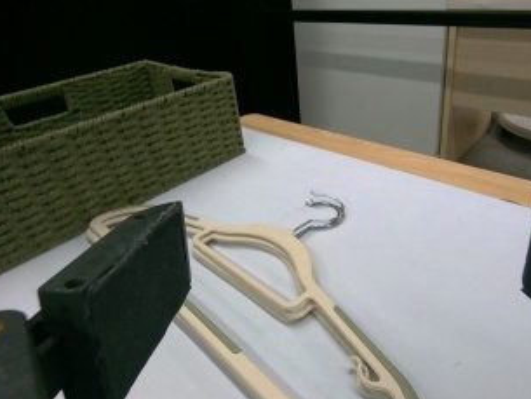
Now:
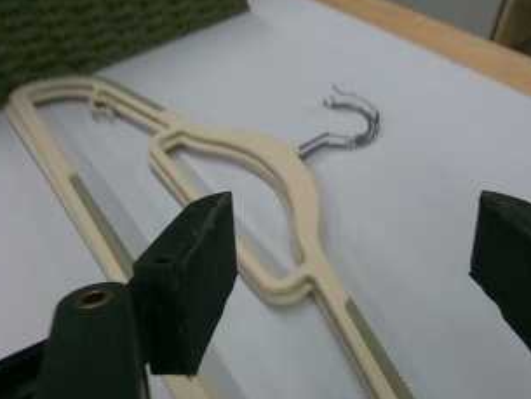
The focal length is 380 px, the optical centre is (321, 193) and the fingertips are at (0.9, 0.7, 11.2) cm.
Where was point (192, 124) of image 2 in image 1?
[219, 225]
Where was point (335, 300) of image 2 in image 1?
[327, 308]
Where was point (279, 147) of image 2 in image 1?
[279, 231]
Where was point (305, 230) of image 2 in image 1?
[303, 274]
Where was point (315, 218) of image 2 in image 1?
[309, 267]
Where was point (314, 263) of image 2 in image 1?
[311, 291]
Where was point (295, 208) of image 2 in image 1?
[295, 264]
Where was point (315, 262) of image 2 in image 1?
[313, 290]
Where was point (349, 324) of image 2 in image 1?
[337, 319]
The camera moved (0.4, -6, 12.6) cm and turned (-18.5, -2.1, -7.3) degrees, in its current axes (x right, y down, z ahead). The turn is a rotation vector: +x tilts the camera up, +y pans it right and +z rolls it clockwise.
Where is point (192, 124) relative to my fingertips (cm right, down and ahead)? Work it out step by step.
Same point in image 1: (219, 225)
Lens distortion: small
Without the rotation = (219, 225) rotated by (18.5, 2.1, 7.3) degrees = (236, 88)
Disparity in x = 236 − 192 = 44 px
Pixels from centre = 236 − 321 = -85 px
Depth = (focal length × move right − pixels from centre × move ahead) ÷ disparity = (380 × 0.4 − (-85) × 12.6) ÷ 44 = (152 − (-1071)) ÷ 44 = 1223 ÷ 44 = 27.8 cm
Right of the camera = (x − centre x) × depth ÷ focal length = (192 − 321) × 27.8 ÷ 380 = -9.4 cm
Down from the camera = (y − centre y) × depth ÷ focal length = (124 − 193) × 27.8 ÷ 380 = -5.0 cm
From the fingertips = (right, down, depth) − fingertips = (-9.4, -5.0, 27.8) − (0.9, 0.7, 11.2) = (-10.3, -5.7, 16.6) cm
Between the fingers? no
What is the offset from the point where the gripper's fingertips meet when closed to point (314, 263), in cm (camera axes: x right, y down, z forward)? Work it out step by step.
Same point in image 1: (311, 291)
Lens distortion: small
Without the rotation = (311, 291) rotated by (18.5, 2.1, 7.3) degrees = (321, 165)
Disparity in y = 165 − 263 = -98 px
Pixels from centre = 165 − 193 = -28 px
Depth = (focal length × move down − pixels from centre × move ahead) ÷ disparity = (380 × (-6) − (-28) × 12.6) ÷ (-98) = (-2280 − (-352.8)) ÷ (-98) = -1927.2 ÷ (-98) = 19.7 cm
Right of the camera = (x − centre x) × depth ÷ focal length = (314 − 321) × 19.7 ÷ 380 = -0.4 cm
Down from the camera = (y − centre y) × depth ÷ focal length = (263 − 193) × 19.7 ÷ 380 = 3.6 cm
From the fingertips = (right, down, depth) − fingertips = (-0.4, 3.6, 19.7) − (0.9, 0.7, 11.2) = (-1.3, 2.9, 8.5) cm
Between the fingers? no
